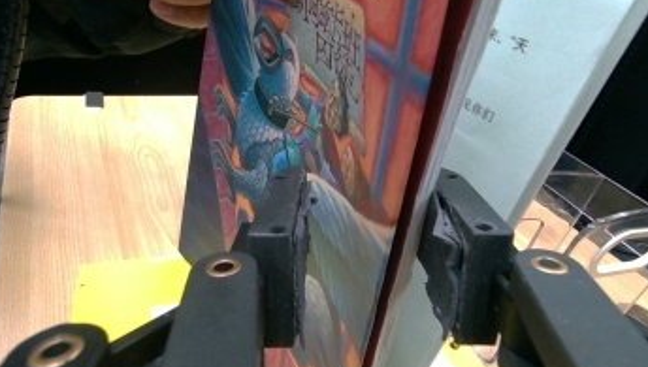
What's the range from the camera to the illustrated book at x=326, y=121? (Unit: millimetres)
~111 millimetres
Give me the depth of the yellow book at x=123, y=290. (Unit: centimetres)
~24.3 centimetres
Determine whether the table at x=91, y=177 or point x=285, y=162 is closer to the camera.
Point x=285, y=162
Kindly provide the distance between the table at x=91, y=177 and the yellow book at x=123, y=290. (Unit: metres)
~0.211 metres
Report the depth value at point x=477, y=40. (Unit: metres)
~0.070 metres
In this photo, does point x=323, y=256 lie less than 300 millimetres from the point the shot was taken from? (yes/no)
Yes
